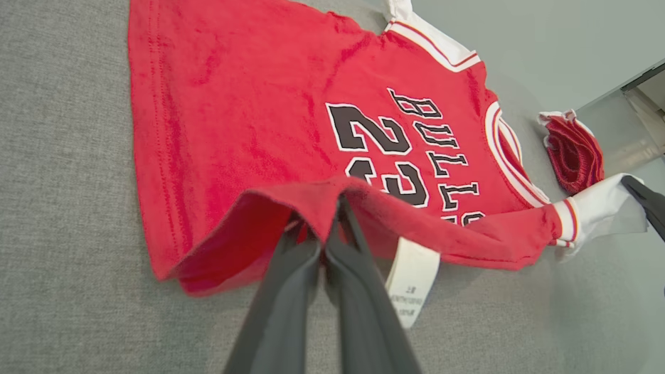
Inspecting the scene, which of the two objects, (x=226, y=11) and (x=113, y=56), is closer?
(x=113, y=56)

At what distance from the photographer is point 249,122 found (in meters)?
0.223

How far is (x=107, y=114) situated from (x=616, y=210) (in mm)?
413

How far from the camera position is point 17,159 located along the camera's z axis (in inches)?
5.71

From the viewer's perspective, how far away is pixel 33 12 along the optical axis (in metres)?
0.175

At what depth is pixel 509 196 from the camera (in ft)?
1.218

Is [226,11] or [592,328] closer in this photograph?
[226,11]

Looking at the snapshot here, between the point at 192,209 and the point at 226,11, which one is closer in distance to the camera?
the point at 192,209

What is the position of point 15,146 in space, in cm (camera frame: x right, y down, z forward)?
(-14.7, -1.9, 14.6)

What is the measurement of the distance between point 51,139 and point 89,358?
0.104 meters

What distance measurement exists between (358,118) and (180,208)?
0.544 feet

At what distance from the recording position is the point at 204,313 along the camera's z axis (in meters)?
0.169

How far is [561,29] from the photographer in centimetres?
89.8

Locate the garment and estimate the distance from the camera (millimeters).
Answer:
(250, 108), 229 millimeters

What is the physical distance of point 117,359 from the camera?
0.469 feet

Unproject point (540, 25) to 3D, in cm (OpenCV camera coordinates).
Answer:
(52.3, -40.5, 88.2)

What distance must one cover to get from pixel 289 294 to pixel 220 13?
0.793 ft

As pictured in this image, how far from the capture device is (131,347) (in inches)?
5.79
